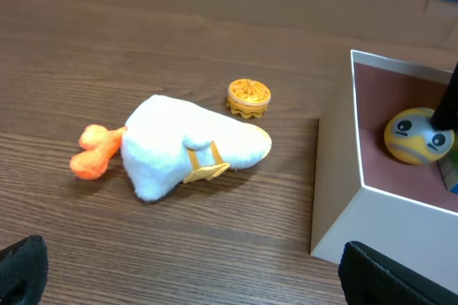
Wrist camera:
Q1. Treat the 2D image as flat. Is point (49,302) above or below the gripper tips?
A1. below

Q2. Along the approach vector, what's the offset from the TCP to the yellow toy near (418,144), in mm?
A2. 191 millimetres

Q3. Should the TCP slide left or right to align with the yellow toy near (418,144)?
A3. right

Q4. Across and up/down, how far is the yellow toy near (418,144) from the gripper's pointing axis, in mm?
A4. 217 millimetres to the right, 55 millimetres down

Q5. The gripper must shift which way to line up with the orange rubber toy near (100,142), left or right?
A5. left

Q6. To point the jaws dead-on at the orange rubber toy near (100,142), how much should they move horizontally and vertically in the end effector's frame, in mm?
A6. 80 millimetres to the left, 38 millimetres down

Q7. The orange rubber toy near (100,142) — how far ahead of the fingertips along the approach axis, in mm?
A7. 157 millimetres

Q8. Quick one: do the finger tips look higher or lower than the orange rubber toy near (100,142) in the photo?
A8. lower

